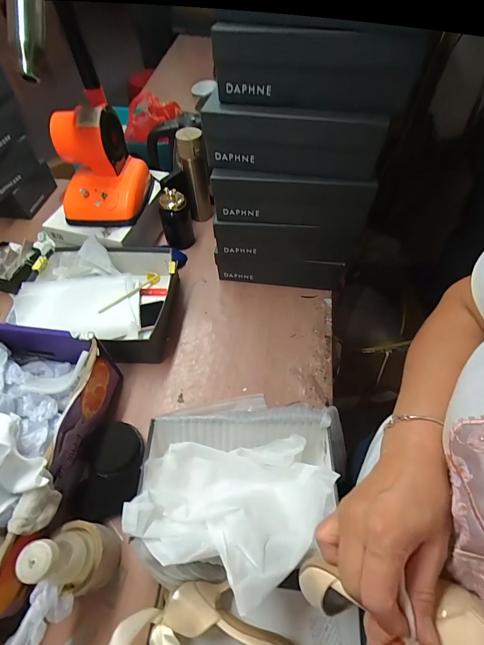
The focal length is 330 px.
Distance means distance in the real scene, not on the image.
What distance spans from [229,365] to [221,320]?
12.0cm

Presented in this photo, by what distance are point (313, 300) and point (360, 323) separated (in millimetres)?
522

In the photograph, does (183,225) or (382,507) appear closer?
(382,507)

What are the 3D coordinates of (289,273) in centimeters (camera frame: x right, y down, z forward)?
(11.3, -11.7, 77.6)

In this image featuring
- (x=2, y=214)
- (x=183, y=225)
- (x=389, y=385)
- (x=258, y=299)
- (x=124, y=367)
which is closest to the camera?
(x=124, y=367)

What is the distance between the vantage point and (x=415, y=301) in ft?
3.810

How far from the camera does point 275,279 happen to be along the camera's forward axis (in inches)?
31.62

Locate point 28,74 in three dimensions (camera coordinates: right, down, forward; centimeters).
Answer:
(-34.0, -39.4, 52.2)

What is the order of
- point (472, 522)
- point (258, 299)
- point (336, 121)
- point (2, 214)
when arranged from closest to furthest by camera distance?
point (472, 522), point (336, 121), point (258, 299), point (2, 214)

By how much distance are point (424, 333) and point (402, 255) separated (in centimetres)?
77.8

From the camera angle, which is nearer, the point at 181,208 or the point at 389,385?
the point at 181,208

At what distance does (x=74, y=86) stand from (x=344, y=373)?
1053 mm

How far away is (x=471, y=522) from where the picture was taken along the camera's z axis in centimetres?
21.6

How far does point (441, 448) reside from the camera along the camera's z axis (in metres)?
0.266

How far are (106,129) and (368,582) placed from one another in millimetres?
862

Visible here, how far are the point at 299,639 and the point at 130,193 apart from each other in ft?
2.946

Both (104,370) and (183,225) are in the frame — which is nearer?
(104,370)

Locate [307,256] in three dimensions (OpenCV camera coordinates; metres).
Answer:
(0.144, -0.145, 0.724)

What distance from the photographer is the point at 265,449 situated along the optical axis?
549 mm

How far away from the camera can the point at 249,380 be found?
68.1 centimetres

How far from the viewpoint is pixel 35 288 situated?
696mm

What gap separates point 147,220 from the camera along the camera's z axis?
86.7 centimetres

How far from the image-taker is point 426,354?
334 mm
